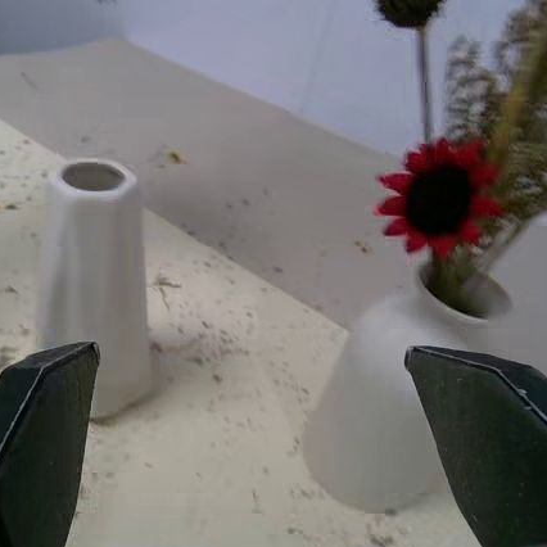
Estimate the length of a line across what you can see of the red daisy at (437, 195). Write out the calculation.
True size ≈ 3.9 cm
Edge pixels: (417, 152), (460, 242)
Size in the image = sqrt((460 - 417)^2 + (242 - 152)^2) = 100 px
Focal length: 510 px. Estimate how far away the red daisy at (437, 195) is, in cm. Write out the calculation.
Distance from the camera = focal length * true size / size in the image = 510 * 3.9 / 100 = 19.9 cm
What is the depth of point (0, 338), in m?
0.338
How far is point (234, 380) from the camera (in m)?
0.347
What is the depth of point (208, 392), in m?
0.336
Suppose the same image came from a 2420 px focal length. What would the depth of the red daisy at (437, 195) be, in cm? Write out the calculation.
Distance from the camera = focal length * true size / size in the image = 2420 * 3.9 / 100 = 94.4 cm
